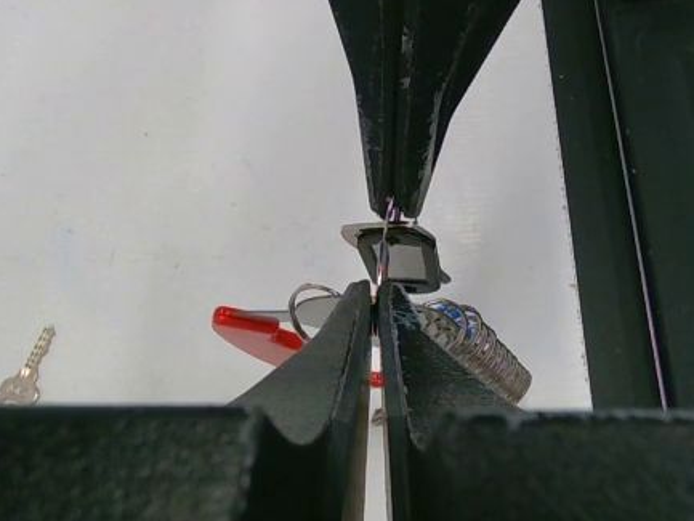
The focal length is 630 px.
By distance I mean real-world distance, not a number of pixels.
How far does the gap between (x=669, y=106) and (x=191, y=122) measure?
0.958 ft

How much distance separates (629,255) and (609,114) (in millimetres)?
89

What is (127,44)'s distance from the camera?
44.5 cm

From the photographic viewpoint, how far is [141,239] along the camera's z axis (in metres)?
0.385

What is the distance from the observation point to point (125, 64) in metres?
0.438

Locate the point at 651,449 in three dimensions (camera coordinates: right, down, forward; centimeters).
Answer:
(1.6, 1.0, 3.2)

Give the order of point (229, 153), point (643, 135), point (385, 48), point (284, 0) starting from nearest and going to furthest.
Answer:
1. point (385, 48)
2. point (643, 135)
3. point (229, 153)
4. point (284, 0)

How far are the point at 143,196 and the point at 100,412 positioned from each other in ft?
1.249

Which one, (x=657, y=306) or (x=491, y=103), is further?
(x=491, y=103)

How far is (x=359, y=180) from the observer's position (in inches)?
14.55

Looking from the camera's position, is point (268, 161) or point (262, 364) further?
point (268, 161)

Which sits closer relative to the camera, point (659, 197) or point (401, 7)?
point (401, 7)

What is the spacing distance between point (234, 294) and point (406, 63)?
251 mm

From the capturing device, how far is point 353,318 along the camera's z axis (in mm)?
120

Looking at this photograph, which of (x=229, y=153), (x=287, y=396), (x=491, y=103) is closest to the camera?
(x=287, y=396)

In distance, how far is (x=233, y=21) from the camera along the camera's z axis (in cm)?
43.3

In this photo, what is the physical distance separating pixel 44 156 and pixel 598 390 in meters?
0.369

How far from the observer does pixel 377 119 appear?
0.139 meters

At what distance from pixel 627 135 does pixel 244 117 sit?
23.3 cm

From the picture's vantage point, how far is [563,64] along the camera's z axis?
374 millimetres

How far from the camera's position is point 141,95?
0.425m

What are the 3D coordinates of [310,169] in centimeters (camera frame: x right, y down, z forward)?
(-2.2, -5.5, 37.9)

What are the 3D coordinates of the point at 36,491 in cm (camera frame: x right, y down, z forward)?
(-1.6, 1.1, 3.3)
